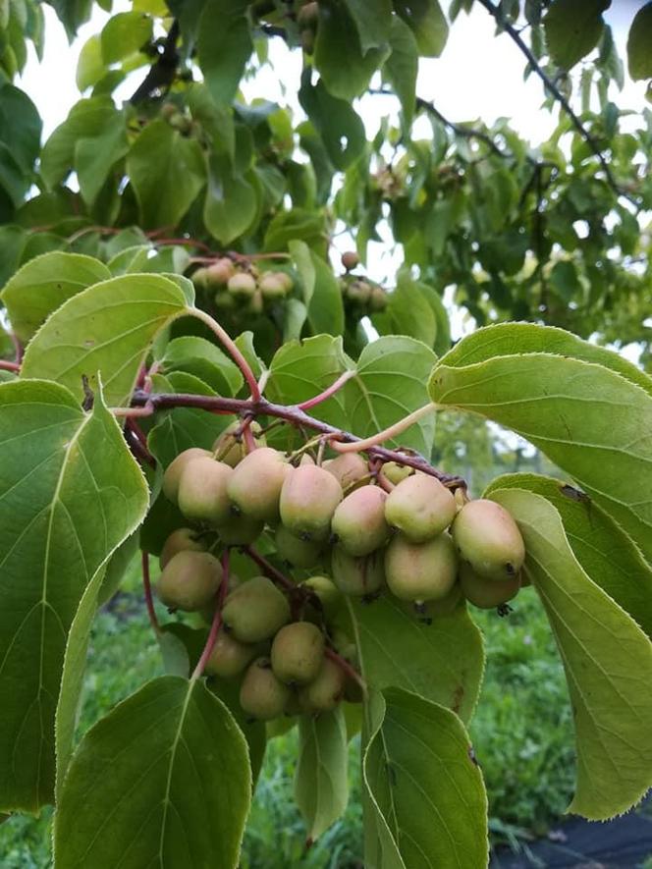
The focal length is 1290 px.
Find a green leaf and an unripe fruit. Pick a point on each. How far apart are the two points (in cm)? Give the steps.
Green leaf: pixel (105, 334), depth ≈ 42.1 cm
Unripe fruit: pixel (489, 540), depth ≈ 35.7 cm
Offset in the image plane ≈ 13.2 cm
Depth offset = 42.1 - 35.7 = 6.4 cm
Straight-line distance = sqrt(offset in the image plane^2 + depth offset^2) = sqrt(13.2^2 + 6.4^2) = 14.7 cm
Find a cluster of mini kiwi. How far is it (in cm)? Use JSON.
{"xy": [328, 544], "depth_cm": 39.7}
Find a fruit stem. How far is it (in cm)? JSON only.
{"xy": [215, 618], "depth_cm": 42.3}
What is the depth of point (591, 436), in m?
0.363
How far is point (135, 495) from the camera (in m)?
0.365
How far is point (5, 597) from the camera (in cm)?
37.8
